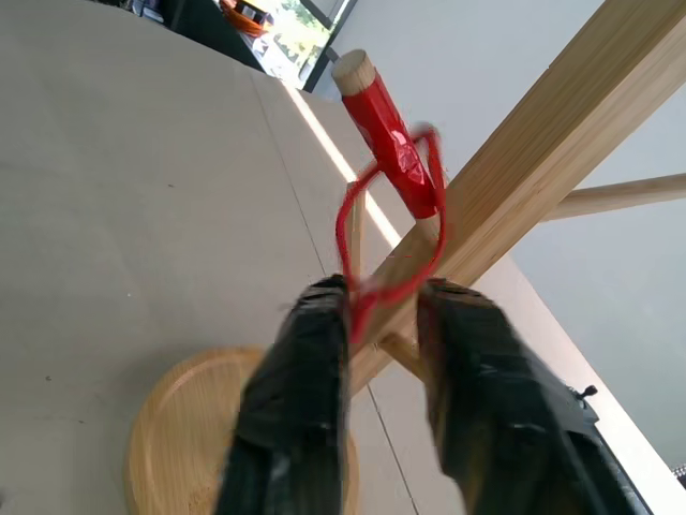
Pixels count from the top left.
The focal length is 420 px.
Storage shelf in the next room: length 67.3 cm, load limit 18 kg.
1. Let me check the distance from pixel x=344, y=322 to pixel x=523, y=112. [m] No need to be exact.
0.08
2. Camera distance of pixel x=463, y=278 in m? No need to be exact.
0.13
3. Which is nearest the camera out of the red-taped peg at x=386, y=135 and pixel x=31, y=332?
red-taped peg at x=386, y=135
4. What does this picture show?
A gripper with dark fingers is at a loop of red cord by a wooden peg wrapped in red tape, which sticks out from a wooden post, with a round wooden piece and a pale floor below.
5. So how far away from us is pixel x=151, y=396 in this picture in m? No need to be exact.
0.21
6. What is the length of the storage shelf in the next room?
The storage shelf is 67.3 cm long.
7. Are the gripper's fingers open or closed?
The fingers are slightly open, with a narrow gap between them.
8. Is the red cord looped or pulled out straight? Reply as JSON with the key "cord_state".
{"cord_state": "looped"}
